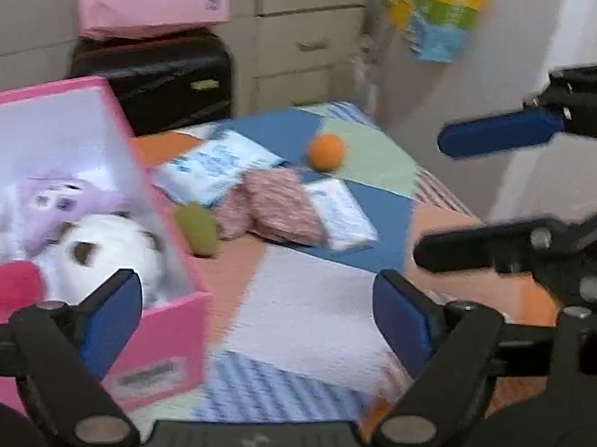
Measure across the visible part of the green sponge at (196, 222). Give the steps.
True size: about 5.1 cm
Edges: (186, 203), (213, 255)
Size in pixels = sqrt((213 - 186)^2 + (255 - 203)^2) = 59 px
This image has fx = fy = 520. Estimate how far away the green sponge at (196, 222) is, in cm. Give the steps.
Depth = focal length * true size / size in pixels = 520 * 5.1 / 59 = 44.9 cm
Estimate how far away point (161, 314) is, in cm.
27.3
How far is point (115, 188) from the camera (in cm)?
50.4
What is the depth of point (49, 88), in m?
0.462
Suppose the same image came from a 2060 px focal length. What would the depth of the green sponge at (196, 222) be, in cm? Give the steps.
Depth = focal length * true size / size in pixels = 2060 * 5.1 / 59 = 178.1 cm
